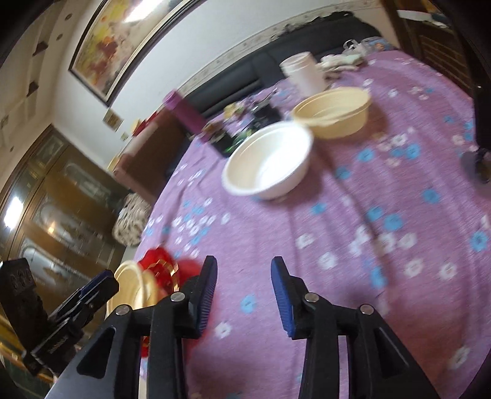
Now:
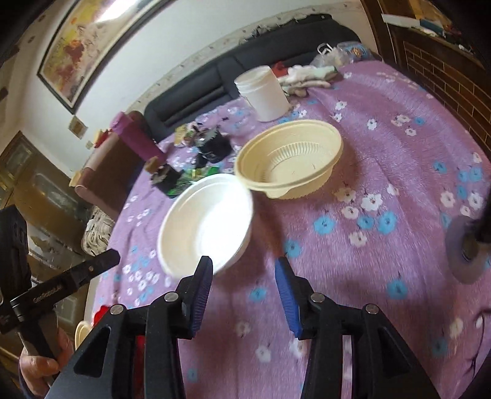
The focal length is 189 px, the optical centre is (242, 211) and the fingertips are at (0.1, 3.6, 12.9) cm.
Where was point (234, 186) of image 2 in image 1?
[293, 130]
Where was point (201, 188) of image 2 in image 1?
[261, 136]
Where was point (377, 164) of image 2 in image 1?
[400, 117]
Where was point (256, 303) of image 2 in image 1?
[317, 215]
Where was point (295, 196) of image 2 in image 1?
[341, 135]
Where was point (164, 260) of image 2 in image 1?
[231, 185]
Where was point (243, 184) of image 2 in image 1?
[301, 126]
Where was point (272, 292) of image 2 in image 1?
[331, 204]
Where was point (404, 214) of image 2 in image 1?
[425, 145]
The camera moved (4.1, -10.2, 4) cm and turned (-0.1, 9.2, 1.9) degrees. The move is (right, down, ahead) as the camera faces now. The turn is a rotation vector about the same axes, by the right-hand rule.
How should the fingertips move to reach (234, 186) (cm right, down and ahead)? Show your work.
Match in image 1: (293, 130)
Lens distortion: too large to triangulate
Depth by eye ≈ 24.0 cm
Right of the camera = (x − centre x) × depth ÷ focal length = (234 − 242) × 24.0 ÷ 189 = -1.0 cm
Down from the camera = (y − centre y) × depth ÷ focal length = (186 − 211) × 24.0 ÷ 189 = -3.2 cm
Offset = (right, down, depth) − fingertips = (-1.0, -3.2, 24.0) − (0.1, 3.6, 12.9) = (-1.1, -6.8, 11.1) cm
Would closing now pinch that exact spot? no
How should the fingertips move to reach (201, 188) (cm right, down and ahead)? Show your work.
Match in image 1: (261, 136)
Lens distortion: too large to triangulate
Depth by eye ≈ 28.0 cm
Right of the camera ≈ -6.2 cm
Down from the camera ≈ -3.5 cm
Offset = (right, down, depth) − fingertips = (-6.2, -3.5, 28.0) − (0.1, 3.6, 12.9) = (-6.3, -7.1, 15.1) cm
Would closing now pinch that exact spot? no
